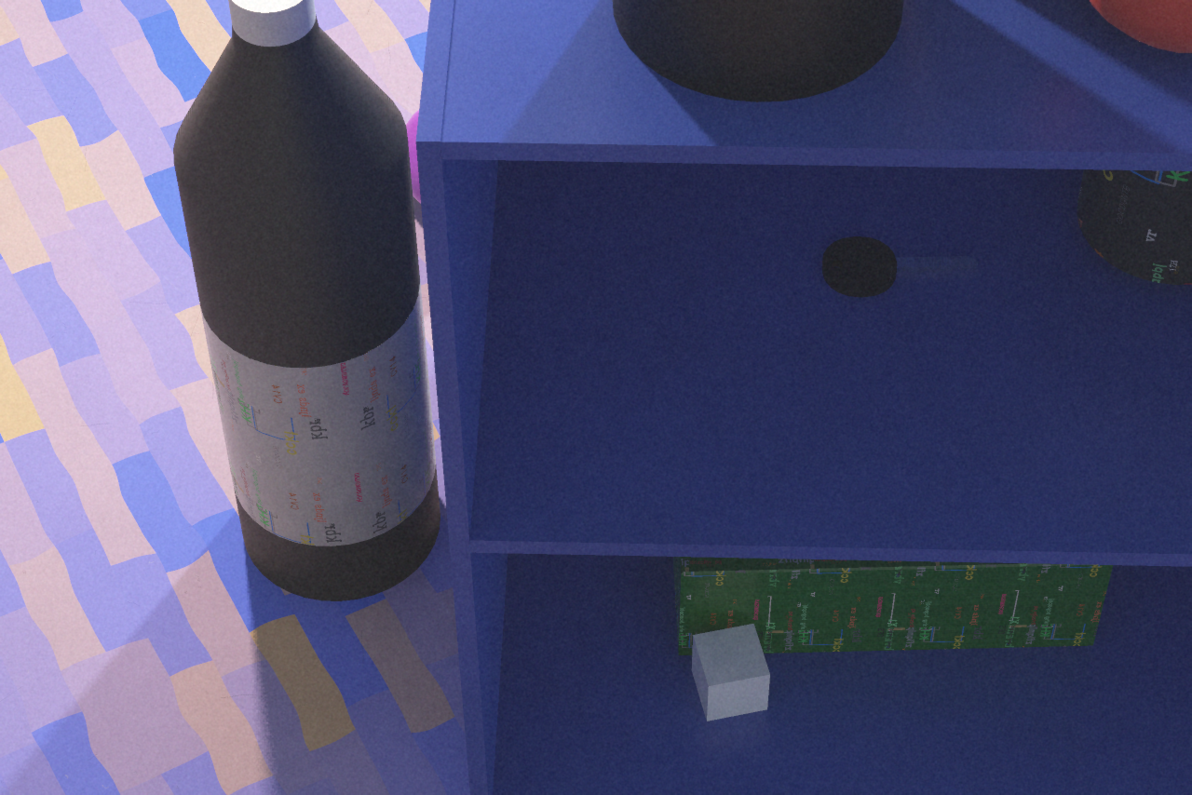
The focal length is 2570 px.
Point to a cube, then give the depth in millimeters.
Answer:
[730, 672], 1049 millimeters

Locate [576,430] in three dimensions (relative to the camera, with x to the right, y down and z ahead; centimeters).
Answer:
(-0.7, 1.2, 91.8)

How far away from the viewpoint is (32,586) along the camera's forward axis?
1.120 metres

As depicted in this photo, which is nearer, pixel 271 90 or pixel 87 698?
pixel 271 90

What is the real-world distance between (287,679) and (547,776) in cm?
12.3

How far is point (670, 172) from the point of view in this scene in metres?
1.002

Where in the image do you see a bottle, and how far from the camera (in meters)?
(311, 305), 0.969 meters

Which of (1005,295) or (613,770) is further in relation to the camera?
(613,770)

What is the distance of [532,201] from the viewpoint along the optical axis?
99.2 centimetres

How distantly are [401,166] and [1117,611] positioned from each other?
0.373 meters

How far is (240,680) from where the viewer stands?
1088 mm

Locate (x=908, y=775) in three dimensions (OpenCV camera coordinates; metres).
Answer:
(0.127, 0.154, 1.047)

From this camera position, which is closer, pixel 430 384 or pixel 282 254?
pixel 282 254

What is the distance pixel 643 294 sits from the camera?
0.960 meters

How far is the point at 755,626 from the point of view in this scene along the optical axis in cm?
107.0

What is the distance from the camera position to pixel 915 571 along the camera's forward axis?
104.3 cm

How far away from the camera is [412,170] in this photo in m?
1.230

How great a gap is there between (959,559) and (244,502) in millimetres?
342

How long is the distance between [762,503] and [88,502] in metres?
0.382
